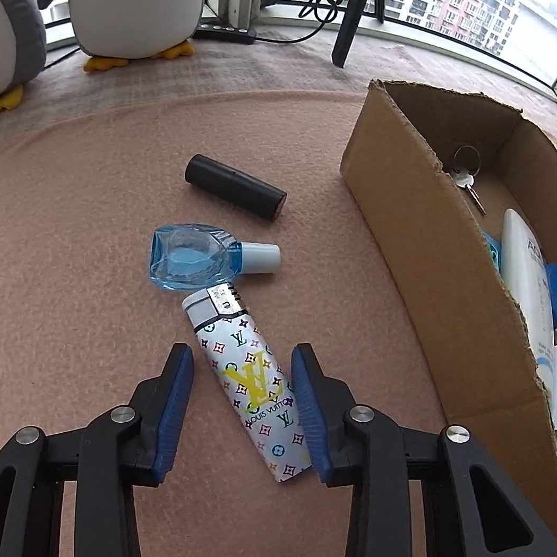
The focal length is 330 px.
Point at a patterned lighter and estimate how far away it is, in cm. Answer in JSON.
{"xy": [256, 385], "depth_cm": 10.9}
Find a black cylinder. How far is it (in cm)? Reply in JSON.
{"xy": [215, 177], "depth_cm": 15.6}
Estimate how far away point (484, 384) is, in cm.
9.0
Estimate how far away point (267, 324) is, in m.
0.135
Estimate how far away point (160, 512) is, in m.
0.094
